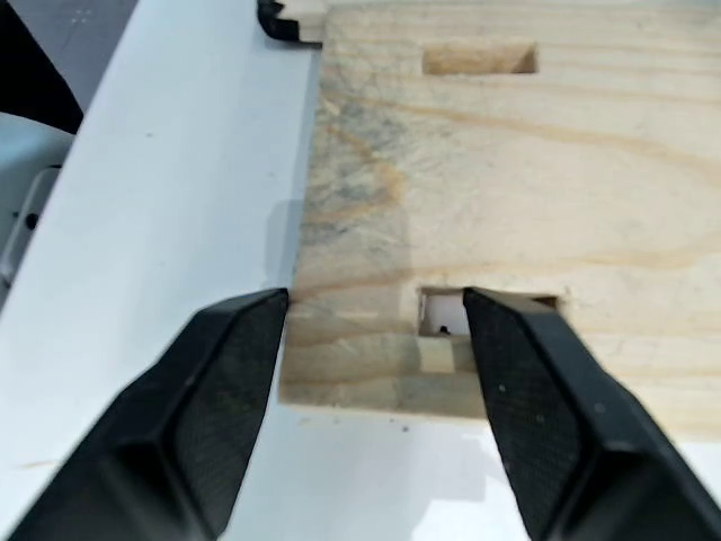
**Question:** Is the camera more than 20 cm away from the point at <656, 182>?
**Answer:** No

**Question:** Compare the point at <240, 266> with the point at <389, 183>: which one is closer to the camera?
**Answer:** The point at <389, 183> is closer.

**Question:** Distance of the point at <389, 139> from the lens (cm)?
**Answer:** About 11.9 cm.

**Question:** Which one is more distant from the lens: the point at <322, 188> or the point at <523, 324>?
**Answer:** I'd go with the point at <322, 188>.

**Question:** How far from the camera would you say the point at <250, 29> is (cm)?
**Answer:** The point at <250, 29> sits about 17.6 cm away.

